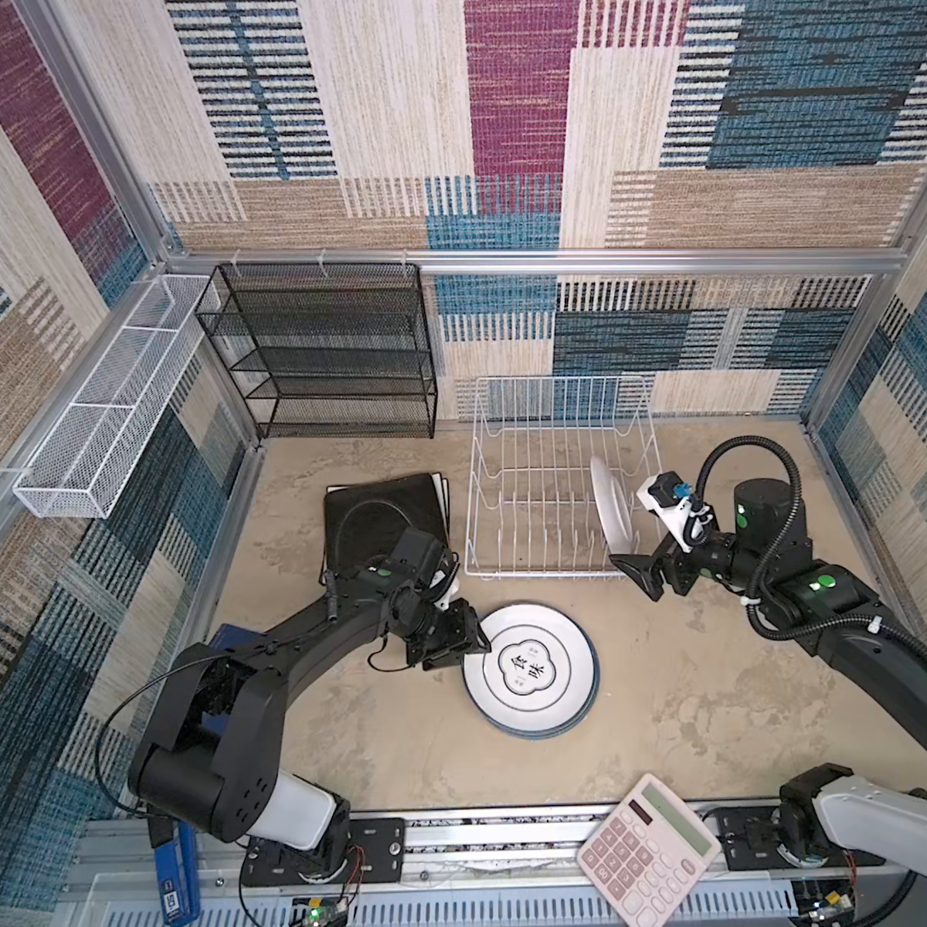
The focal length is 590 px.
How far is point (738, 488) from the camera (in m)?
0.63
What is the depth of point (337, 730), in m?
0.85
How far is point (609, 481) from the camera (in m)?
0.94
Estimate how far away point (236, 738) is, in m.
0.44
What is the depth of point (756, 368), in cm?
117.6
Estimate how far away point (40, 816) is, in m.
0.70
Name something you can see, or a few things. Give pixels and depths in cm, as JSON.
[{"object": "pink calculator", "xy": [655, 861], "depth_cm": 72.1}, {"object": "black mesh shelf rack", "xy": [290, 341], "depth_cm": 110.7}]
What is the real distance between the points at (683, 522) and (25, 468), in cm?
73.4
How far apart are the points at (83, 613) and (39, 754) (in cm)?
16.9
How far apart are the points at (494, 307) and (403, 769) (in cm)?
76.4
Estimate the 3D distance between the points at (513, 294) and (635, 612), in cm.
58.7
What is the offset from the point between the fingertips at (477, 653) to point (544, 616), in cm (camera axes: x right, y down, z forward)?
10.3, -4.4, 5.0
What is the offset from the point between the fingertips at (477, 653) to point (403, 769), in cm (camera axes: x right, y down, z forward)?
-9.9, 14.5, -5.0
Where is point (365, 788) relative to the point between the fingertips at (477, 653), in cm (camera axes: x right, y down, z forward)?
-14.9, 16.5, -6.3
